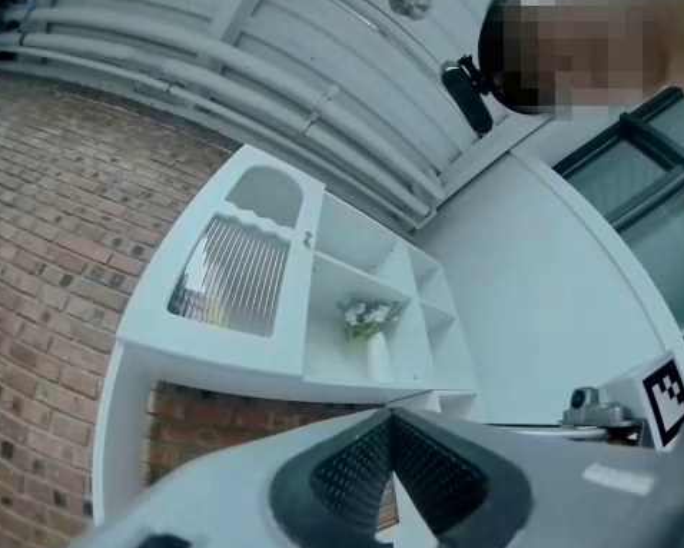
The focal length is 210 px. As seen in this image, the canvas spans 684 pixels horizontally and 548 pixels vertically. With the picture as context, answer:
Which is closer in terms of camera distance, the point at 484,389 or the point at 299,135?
the point at 484,389

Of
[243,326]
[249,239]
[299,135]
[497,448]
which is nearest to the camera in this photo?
[497,448]

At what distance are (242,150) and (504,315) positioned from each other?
4.339 ft

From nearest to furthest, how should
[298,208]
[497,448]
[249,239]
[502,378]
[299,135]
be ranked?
[497,448] → [249,239] → [298,208] → [502,378] → [299,135]

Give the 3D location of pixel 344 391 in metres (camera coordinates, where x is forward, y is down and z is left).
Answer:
(0.459, 0.272, 0.002)

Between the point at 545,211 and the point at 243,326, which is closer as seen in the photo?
the point at 243,326

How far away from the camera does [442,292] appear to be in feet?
3.12

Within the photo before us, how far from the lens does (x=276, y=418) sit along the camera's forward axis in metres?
0.54

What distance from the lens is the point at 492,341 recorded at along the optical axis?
3.033 feet

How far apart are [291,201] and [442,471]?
2.356ft

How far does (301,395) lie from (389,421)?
0.48 metres

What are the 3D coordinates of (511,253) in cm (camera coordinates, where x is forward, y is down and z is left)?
(100.9, -14.6, -95.4)

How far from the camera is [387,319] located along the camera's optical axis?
688 millimetres

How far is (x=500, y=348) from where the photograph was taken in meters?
0.88

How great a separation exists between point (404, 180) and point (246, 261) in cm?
133.0

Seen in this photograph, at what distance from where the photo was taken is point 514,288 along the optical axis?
0.93m

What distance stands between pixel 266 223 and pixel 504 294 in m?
1.17

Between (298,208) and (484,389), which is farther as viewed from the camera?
(484,389)

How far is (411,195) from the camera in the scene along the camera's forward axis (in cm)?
138.4

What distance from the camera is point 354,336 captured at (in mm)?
681

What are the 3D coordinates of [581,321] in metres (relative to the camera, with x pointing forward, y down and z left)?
(0.573, 0.168, -1.024)

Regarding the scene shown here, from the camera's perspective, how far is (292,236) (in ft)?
1.71

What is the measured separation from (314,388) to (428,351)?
37.5cm
